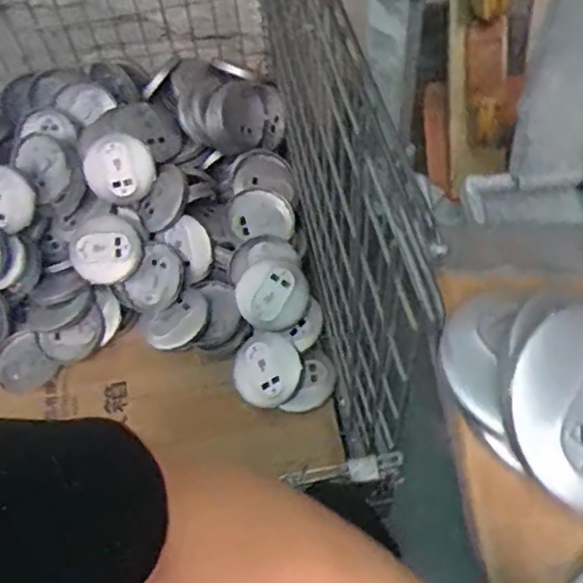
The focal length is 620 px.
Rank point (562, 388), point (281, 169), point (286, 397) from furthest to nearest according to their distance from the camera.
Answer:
point (281, 169)
point (286, 397)
point (562, 388)

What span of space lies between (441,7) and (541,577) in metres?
1.161

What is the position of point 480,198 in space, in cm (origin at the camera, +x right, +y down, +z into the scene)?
(18.2, -9.0, 60.2)

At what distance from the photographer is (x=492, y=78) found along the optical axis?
1.332m

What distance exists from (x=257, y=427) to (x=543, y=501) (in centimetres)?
72.5

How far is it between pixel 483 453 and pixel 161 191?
856 millimetres

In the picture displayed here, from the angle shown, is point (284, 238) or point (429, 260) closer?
point (429, 260)

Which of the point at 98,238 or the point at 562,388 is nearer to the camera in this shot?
the point at 562,388

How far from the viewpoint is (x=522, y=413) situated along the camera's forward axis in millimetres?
397

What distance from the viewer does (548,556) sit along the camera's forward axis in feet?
1.354

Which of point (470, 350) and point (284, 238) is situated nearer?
point (470, 350)

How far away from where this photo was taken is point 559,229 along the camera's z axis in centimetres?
60.1

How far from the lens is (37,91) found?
1167mm

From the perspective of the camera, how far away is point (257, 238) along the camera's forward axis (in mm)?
1131

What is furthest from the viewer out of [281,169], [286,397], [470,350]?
[281,169]

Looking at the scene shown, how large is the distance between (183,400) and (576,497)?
2.736ft

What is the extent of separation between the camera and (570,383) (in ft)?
1.307

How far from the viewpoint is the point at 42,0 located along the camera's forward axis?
42.47 inches

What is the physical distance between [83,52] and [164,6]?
26.3 centimetres

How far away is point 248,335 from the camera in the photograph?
112.0 centimetres

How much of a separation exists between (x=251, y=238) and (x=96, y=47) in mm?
557

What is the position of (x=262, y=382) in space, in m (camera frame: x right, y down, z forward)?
(-0.052, 0.160, 1.102)

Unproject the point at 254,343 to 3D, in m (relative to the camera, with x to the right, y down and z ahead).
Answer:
(-0.066, 0.093, 1.112)
